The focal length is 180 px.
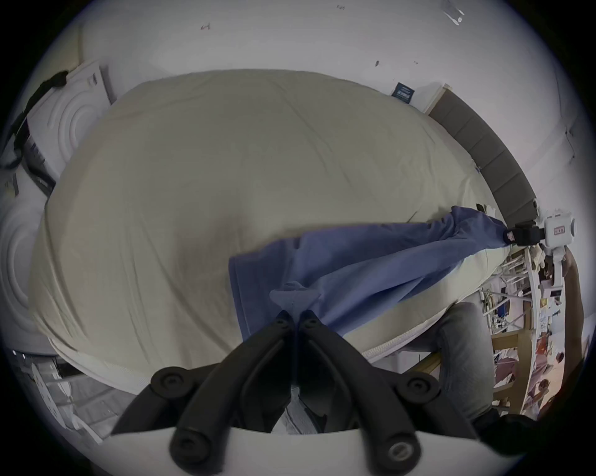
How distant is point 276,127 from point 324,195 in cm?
21.0

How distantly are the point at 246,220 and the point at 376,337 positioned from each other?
0.26 m

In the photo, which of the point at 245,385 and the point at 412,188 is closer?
the point at 245,385

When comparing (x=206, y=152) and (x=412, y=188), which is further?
(x=412, y=188)

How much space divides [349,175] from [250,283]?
0.891ft

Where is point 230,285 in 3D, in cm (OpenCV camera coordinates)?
(-8.6, 6.0, 20.6)

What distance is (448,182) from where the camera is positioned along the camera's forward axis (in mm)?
457

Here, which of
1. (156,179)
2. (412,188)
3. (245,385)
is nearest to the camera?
(245,385)

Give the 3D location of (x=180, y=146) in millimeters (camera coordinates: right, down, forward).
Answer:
(-242, -189, 276)

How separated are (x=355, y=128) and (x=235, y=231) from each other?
435mm

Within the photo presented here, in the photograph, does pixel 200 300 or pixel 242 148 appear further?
pixel 242 148

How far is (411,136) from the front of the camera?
1.696 feet

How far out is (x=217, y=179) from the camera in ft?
0.86

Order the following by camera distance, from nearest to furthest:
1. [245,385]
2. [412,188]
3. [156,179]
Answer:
[245,385], [156,179], [412,188]

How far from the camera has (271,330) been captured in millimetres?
83

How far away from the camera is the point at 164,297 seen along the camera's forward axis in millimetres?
178

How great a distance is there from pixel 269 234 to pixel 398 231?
0.742 feet

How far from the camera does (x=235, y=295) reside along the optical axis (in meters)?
0.20

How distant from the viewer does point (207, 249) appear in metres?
0.22

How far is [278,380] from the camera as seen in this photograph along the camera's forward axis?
70 millimetres

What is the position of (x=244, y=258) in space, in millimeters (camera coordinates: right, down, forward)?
(-69, 26, 216)

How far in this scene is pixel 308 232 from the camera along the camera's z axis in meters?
0.24

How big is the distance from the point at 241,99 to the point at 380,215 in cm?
48.1
